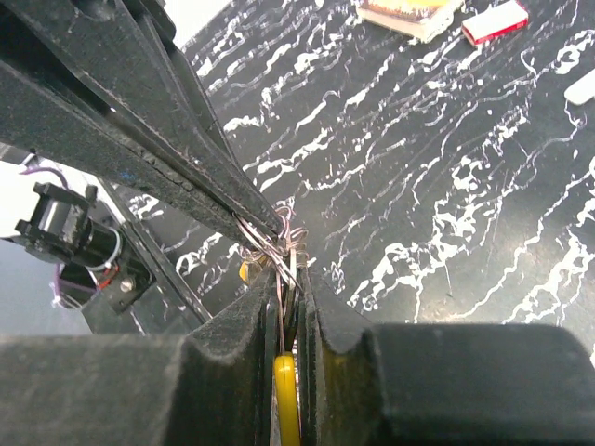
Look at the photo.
Say the depth of the spot at pixel (x=469, y=132). Reply in plain English.
Answer: Around 17.1 inches.
the depth at the spot at pixel (x=208, y=202)? Reply in plain English.
Answer: I'd estimate 4.3 inches.
Find the depth of the spot at pixel (x=441, y=101). Reply in plain English.
Answer: Maybe 18.2 inches.
Does the spot at pixel (x=246, y=214) sit beyond the 10 inches mark from the camera? True or false?
Answer: false
What's the distance from my viewpoint to the spot at pixel (x=177, y=59)? Reply in plain English.
Answer: Maybe 5.2 inches.
